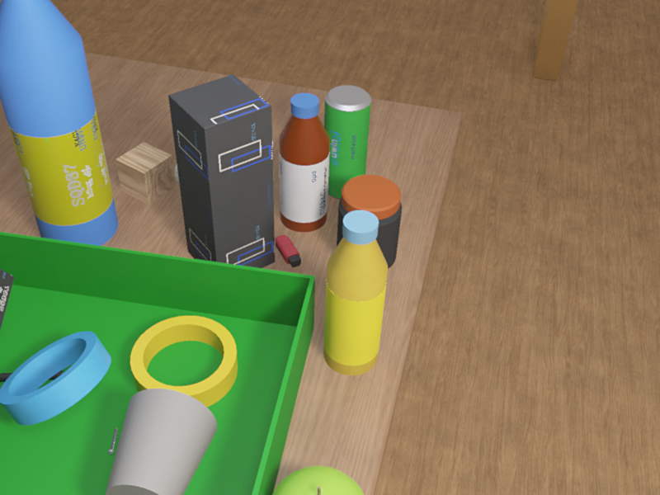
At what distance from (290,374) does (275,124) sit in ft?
1.631

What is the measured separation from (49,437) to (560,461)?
1.001 metres

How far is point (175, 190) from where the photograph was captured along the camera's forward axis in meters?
0.956

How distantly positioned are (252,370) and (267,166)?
203mm

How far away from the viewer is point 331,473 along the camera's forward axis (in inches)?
23.26

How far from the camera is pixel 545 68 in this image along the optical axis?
2393 millimetres

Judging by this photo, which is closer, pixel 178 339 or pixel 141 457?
pixel 141 457

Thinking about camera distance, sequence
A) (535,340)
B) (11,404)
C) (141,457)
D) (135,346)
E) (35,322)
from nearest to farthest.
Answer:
(141,457) < (11,404) < (135,346) < (35,322) < (535,340)

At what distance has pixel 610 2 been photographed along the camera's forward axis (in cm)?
286.1

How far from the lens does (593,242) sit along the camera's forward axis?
1851 mm

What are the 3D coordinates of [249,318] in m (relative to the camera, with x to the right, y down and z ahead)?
(-0.083, 0.074, 0.795)

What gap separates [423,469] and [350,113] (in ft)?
2.503

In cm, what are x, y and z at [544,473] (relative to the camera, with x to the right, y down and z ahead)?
(38.4, 40.5, 137.8)

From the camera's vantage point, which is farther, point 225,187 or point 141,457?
point 225,187

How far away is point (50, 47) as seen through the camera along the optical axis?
2.345 ft

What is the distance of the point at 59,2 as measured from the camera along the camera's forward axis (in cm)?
272.2

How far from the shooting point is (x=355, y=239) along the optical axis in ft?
2.128
